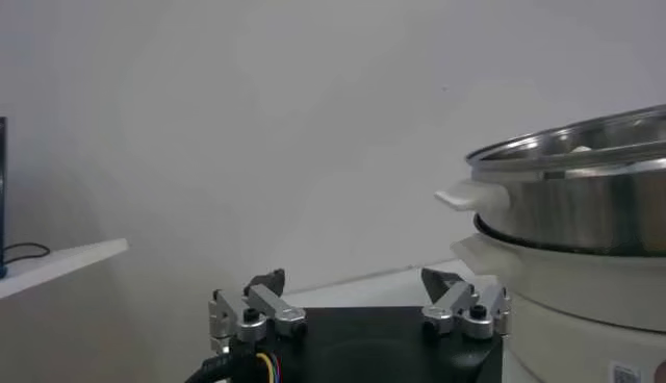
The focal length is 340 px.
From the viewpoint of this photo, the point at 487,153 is 0.414 metres away.
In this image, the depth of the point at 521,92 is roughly 0.618 metres.
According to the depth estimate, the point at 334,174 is 0.670 metres from the camera.
